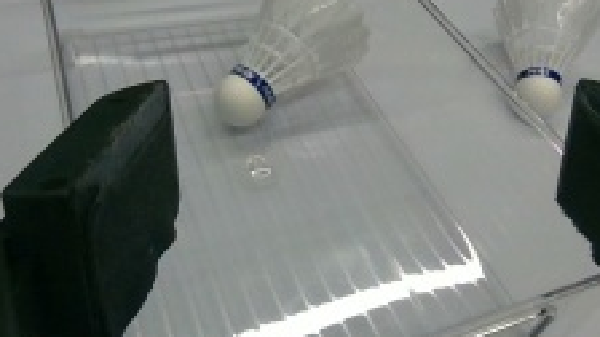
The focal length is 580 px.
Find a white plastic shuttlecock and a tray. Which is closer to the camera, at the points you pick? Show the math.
White plastic shuttlecock: pixel (547, 6), depth ≈ 33.5 cm
Tray: pixel (354, 303), depth ≈ 22.7 cm
Compare the depths: 22.7 < 33.5
Closer to the camera: tray
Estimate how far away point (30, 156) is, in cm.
25.8
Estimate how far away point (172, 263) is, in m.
0.227
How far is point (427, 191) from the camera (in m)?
0.278
